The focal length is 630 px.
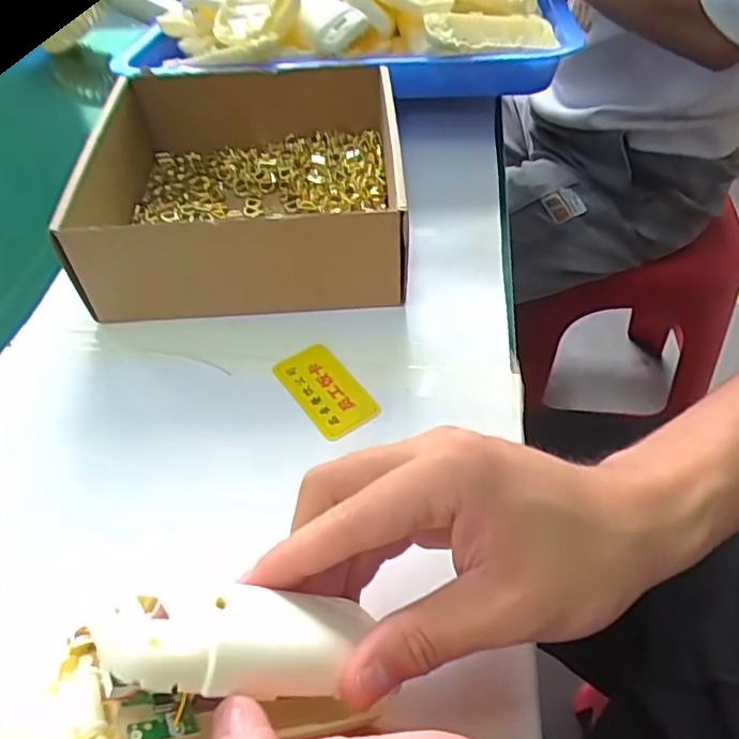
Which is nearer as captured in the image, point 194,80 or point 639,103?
point 194,80

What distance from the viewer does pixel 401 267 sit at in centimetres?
38.0

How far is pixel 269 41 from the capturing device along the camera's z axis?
1.654ft

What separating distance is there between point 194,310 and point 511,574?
272mm

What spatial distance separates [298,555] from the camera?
216 millimetres

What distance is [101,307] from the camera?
39.5 cm

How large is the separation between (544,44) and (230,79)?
9.64 inches

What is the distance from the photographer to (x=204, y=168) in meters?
0.513

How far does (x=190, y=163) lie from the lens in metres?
0.518

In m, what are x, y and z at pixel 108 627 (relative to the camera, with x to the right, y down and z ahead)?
(-0.069, 0.068, 0.167)

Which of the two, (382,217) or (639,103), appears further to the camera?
(639,103)

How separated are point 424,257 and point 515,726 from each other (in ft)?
0.940

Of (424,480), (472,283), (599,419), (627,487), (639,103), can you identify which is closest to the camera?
(424,480)

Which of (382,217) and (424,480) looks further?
(382,217)

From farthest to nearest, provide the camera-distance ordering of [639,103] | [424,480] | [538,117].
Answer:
[538,117]
[639,103]
[424,480]

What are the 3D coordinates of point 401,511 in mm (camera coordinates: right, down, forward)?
(11, 47, 211)

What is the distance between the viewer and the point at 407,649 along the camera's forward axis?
20.0 centimetres

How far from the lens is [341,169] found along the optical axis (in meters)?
0.478

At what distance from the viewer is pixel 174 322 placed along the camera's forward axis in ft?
1.318

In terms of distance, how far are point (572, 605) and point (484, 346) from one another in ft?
0.626

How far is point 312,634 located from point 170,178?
0.415 meters

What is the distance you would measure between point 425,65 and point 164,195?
8.79 inches

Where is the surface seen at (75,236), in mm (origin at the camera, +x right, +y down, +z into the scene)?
(-166, -75, 356)
